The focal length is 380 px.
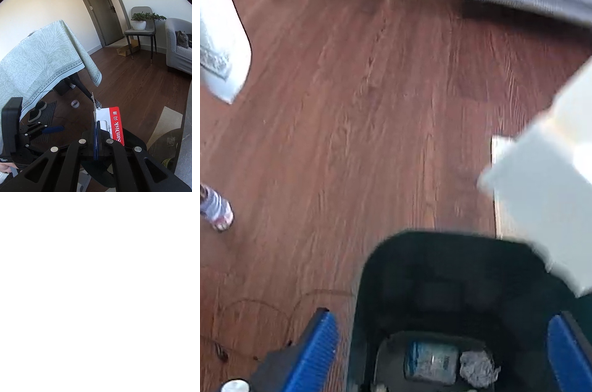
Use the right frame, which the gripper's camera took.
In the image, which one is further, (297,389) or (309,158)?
(309,158)

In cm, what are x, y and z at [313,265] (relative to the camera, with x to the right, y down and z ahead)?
(-13.8, 11.2, 60.9)

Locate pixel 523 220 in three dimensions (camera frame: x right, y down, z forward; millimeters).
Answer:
(58, 11, 166)

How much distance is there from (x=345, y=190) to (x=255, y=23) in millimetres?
699

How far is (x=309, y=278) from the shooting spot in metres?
0.595

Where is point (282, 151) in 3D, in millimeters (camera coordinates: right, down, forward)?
(-230, -90, 741)

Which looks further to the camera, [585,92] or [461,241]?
[461,241]

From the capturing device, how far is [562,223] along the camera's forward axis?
14.7cm

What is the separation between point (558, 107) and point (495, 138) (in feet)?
2.285

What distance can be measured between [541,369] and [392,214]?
375mm

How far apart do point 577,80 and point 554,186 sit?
1.74 inches

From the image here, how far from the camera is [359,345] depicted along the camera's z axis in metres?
0.330

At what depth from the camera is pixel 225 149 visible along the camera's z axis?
0.736 meters

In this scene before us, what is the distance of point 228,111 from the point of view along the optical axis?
2.615 ft

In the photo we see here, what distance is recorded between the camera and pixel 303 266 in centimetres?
60.5

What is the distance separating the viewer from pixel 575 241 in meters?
0.148

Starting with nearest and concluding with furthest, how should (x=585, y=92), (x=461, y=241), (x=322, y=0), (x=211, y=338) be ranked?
(x=585, y=92)
(x=461, y=241)
(x=211, y=338)
(x=322, y=0)

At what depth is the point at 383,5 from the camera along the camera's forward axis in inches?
43.65

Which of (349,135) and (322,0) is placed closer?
(349,135)

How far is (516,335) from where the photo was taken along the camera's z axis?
0.459 meters

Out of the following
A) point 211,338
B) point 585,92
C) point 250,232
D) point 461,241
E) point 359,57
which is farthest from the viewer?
point 359,57

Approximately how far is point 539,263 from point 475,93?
61.9 centimetres

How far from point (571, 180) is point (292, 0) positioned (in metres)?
1.239
